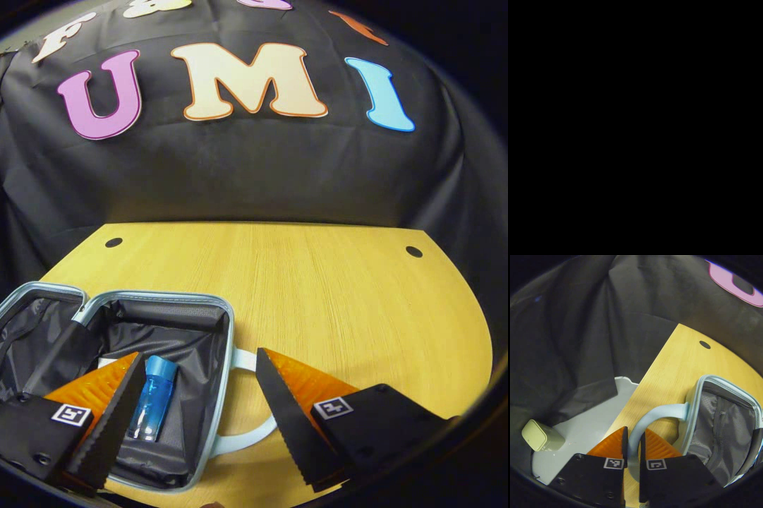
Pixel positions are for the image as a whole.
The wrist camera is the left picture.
**Question:** Is the suitcase at [169, 331] further back in the scene than the spot at pixel [273, 240]? Reply YES or NO.
**Answer:** NO

**Question:** Please report how much more distance separates the camera from the spot at pixel [43, 240] than from the blue bottle at [152, 398]. Use m.
**Answer:** 0.392

**Question:** The spot at pixel [158, 358] vs the spot at pixel [255, 149]: is the first one nearer the camera? Reply YES or NO.
**Answer:** YES

**Question:** Give the depth of the spot at pixel [140, 214] relative to the camera. Use m.
**Answer:** 0.657

**Question:** Work out which of the spot at pixel [316, 221] and the spot at pixel [113, 272] is closer to the camera.
**Answer:** spot at pixel [113, 272]

